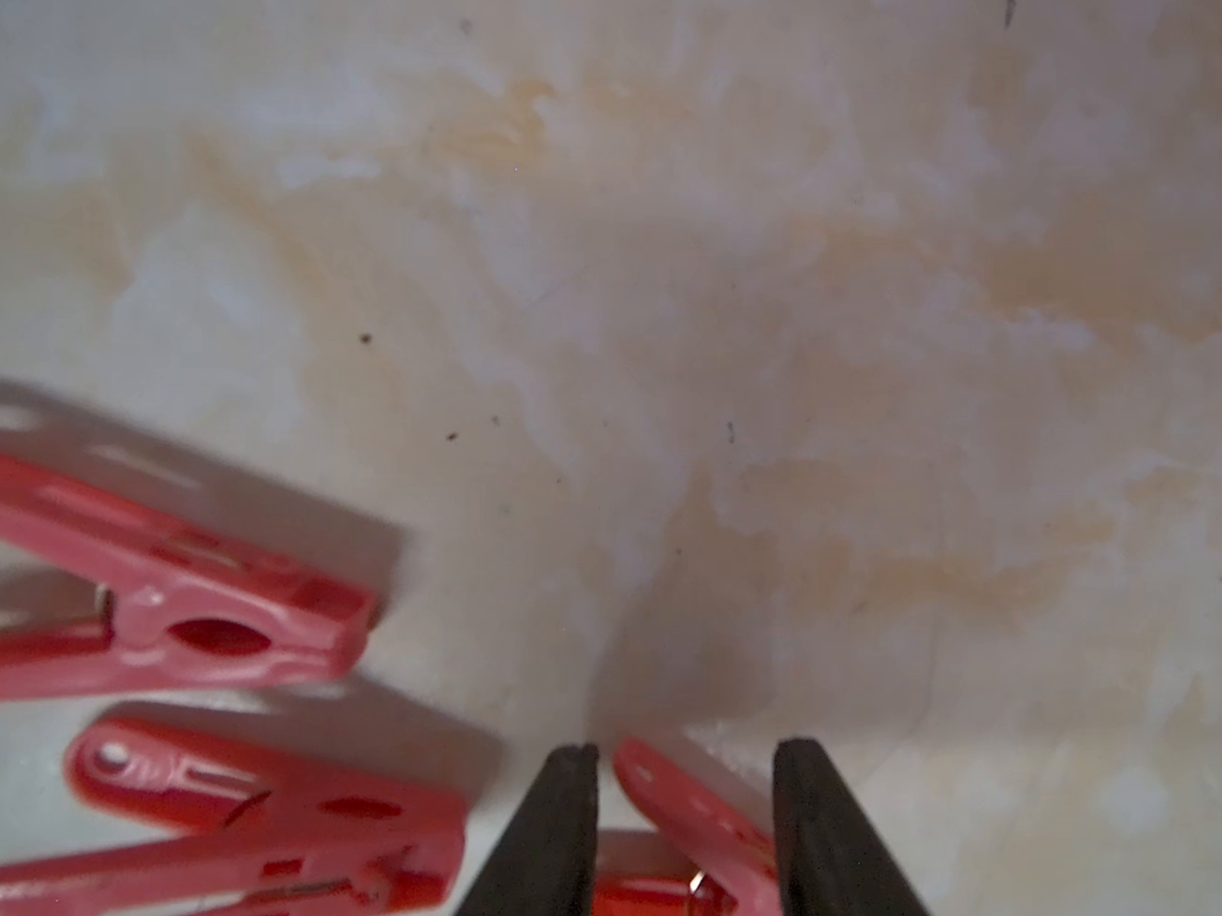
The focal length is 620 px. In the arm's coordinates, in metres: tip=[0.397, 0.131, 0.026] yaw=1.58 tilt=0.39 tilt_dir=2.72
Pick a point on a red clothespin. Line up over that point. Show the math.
Red clothespin: at (687, 804)
Where the gripper would land: (689, 740)
Gap right in the image ≈ -0.002 m
Gap up in the image ≈ -0.006 m
Image right, in the arm's axes = (cos(yaw), sin(yaw)) = (cos(1.58), sin(1.58)) = (-0.009, 1.000)
Image up, in the arm's axes = (-sin(yaw), cos(yaw)) = (-1.000, -0.009)
Move = gap right × image right + gap up × image up = -0.002 × (-0.009, 1.000) + (-0.006) × (-1.000, -0.009) = (0.006, -0.002) m
Target = tip + move = (0.397, 0.131) + (0.006, -0.002) = (0.403, 0.129) m
Length of the move = √(0.006² + (-0.002)²) = 0.006 m
Already lined up (within 0.02 m)? 0.006 < 0.02, so yes
